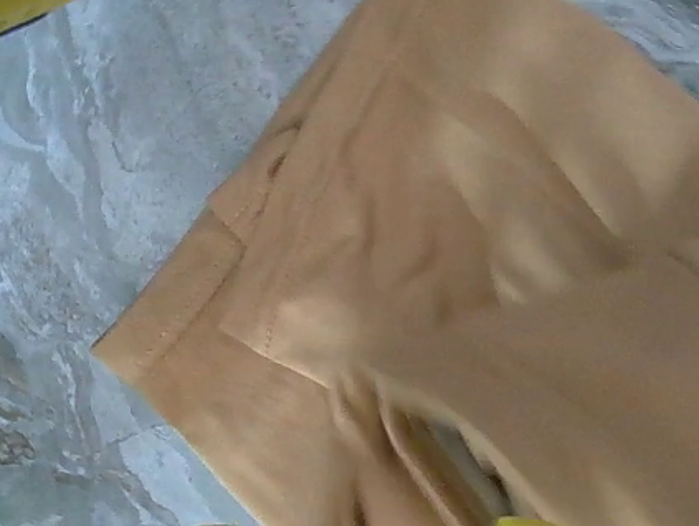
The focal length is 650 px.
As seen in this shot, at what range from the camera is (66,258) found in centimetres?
24.2

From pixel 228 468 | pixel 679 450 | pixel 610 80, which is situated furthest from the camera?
pixel 228 468

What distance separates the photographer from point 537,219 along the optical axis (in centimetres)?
19.7

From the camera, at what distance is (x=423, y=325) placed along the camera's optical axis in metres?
0.209

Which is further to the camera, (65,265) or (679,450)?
(65,265)

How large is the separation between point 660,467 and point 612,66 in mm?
117

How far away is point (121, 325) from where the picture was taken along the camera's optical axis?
23.8cm

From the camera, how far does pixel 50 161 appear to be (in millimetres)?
242

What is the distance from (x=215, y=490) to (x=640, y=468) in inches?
5.68

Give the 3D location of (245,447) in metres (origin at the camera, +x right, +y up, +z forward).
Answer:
(-0.037, -0.066, 0.228)

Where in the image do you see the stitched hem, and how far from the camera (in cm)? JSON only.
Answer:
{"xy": [152, 334], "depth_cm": 23.5}

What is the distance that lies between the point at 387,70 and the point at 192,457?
151mm

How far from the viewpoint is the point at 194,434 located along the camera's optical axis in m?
0.233

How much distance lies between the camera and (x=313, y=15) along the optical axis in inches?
8.50

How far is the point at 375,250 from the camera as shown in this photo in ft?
0.697

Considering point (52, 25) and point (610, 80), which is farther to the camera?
point (52, 25)

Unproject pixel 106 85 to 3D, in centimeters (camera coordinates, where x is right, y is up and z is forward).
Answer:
(-8.7, 6.3, 23.5)

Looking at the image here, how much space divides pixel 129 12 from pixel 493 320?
6.45 inches
